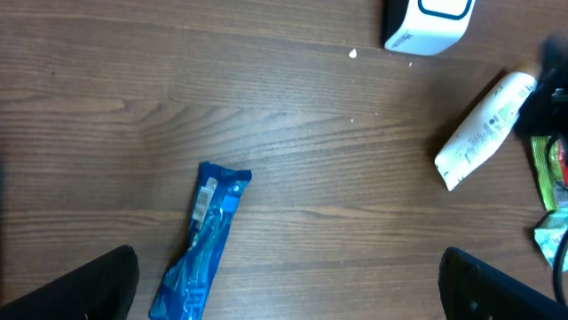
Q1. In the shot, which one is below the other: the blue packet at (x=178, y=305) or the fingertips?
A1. the blue packet at (x=178, y=305)

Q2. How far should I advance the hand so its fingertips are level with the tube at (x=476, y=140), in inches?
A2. roughly 11.5 inches

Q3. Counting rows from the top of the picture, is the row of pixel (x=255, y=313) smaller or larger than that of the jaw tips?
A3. larger

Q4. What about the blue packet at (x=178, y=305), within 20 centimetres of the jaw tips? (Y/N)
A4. N

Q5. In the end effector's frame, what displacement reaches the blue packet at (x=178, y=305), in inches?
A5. left: 4.5 inches, down: 8.0 inches, forward: 5.4 inches

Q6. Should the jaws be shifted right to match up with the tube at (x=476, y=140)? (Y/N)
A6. Y

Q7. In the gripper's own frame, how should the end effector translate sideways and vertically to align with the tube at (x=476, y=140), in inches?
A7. right: 10.3 inches, down: 3.0 inches

